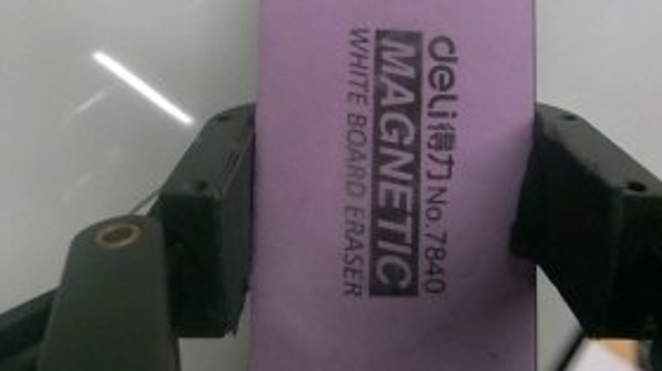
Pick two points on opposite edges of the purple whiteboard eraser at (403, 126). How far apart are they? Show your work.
Physical span ≈ 4.6 cm
Opposite edges: (256, 126), (530, 126)
Apparent span = 530 - 256 = 274 px
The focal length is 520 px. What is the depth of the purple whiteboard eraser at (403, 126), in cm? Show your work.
Distance = focal length * physical span / apparent span = 520 * 4.6 / 274 = 8.7 cm
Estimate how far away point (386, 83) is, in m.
0.084
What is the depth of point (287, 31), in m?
0.084
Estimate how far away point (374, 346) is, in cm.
8.3
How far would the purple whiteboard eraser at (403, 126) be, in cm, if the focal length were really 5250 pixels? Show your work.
Distance = focal length * physical span / apparent span = 5250 * 4.6 / 274 = 88.1 cm
